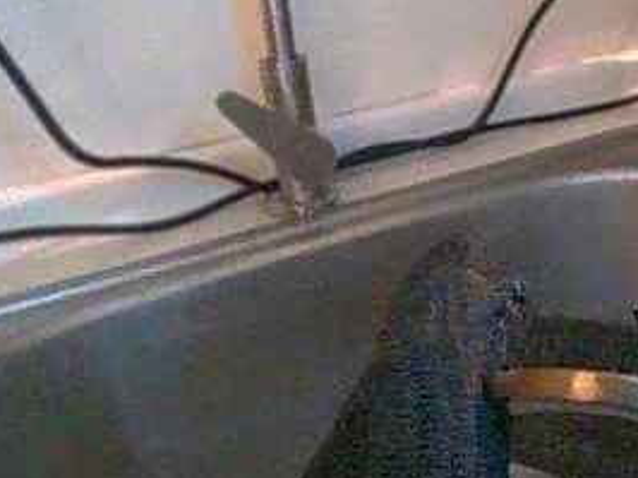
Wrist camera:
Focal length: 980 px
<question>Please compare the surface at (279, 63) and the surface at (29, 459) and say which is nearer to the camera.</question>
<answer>surface at (29, 459)</answer>
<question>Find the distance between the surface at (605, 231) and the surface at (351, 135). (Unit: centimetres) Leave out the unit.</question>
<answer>17.7</answer>
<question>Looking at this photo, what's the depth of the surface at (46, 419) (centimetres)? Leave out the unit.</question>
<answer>48.6</answer>
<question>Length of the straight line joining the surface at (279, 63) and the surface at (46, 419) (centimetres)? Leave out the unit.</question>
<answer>22.1</answer>
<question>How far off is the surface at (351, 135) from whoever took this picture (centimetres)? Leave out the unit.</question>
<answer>64.1</answer>
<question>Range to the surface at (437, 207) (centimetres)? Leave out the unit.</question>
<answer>56.6</answer>
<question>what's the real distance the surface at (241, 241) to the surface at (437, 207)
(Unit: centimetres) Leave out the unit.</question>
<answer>11.4</answer>
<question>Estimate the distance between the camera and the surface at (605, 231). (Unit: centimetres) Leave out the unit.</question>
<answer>58.7</answer>
